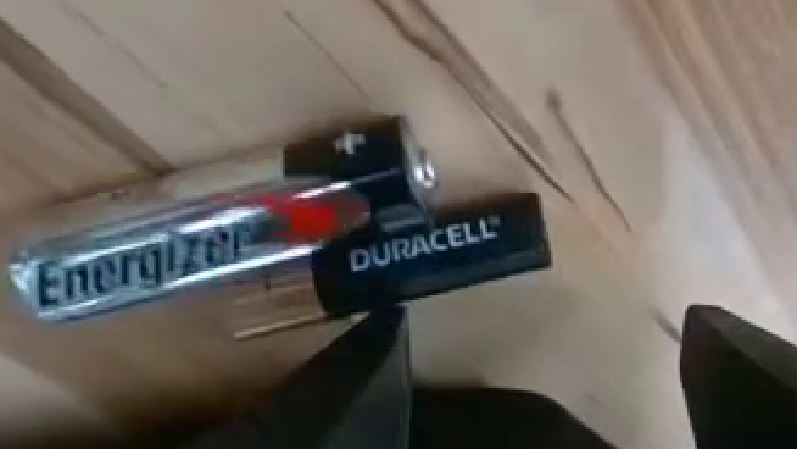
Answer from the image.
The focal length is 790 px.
Question: Shift the hand to face the silver battery @ (215,252): how much over and up or down? No need to be exact.
Answer: left: 0.04 meters, up: 0.02 meters

Question: The black battery @ (430,242) left of the gripper?
Answer: yep

Question: Give the depth of the silver battery @ (215,252) relative to the camera. No need to be exact.
Answer: ~0.10 meters

